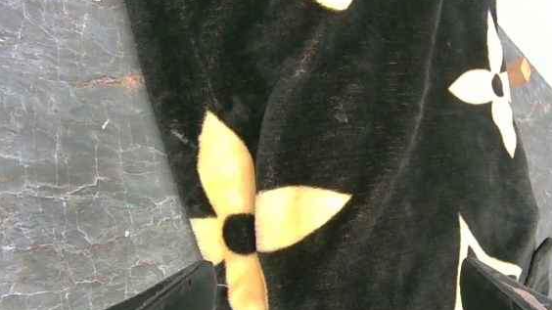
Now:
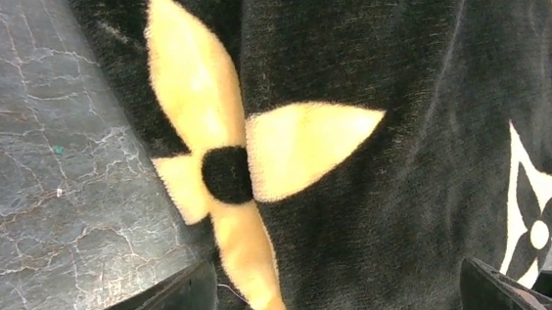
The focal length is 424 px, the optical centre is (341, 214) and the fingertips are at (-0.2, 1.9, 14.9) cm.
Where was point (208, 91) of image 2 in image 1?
[233, 176]
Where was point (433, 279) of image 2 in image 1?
out of view
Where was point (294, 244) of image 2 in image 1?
[281, 284]
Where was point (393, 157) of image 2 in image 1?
[356, 226]
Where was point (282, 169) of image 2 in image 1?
[277, 229]
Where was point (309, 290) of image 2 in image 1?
out of view
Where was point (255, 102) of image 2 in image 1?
[263, 183]
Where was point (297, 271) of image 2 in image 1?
[281, 305]
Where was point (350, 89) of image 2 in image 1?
[328, 179]
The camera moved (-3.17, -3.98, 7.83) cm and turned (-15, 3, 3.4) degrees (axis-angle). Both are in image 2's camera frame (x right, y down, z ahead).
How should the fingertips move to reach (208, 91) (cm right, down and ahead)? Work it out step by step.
Same point in image 1: (233, 176)
Lens distortion: small
With the camera's turn undone = (233, 176) rotated by (15, -3, -3.4) degrees = (196, 65)
Shift in y = 65 - 91 = -26 px
Pixels from centre = 65 - 214 = -149 px
Depth = (focal length · move down - pixels from centre · move ahead) / shift = (424 · (-3.98) - (-149) · 7.83) / (-26) = (-1687.52 - (-1166.67)) / (-26) = -520.85 / (-26) = 20.0 cm
Right of the camera = (x - centre x) · depth / focal length = (208 - 341) · 20.0 / 424 = -6.3 cm
Down from the camera = (y - centre y) · depth / focal length = (91 - 214) · 20.0 / 424 = -5.8 cm
Offset = (right, down, depth) - fingertips = (-6.3, -5.8, 20.0) - (-0.2, 1.9, 14.9) = (-6.1, -7.7, 5.1) cm
Between the fingers? no
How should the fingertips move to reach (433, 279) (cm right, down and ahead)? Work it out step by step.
Same point in image 1: out of view, so can't triangulate
Depth by eye ≈ 22.3 cm
Right of the camera = (x - centre x) · depth / focal length = (433 - 341) · 22.3 / 424 = 4.8 cm
Down from the camera = (y - centre y) · depth / focal length = (279 - 214) · 22.3 / 424 = 3.4 cm
Offset = (right, down, depth) - fingertips = (4.8, 3.4, 22.3) - (-0.2, 1.9, 14.9) = (5.0, 1.5, 7.4) cm
Between the fingers? no
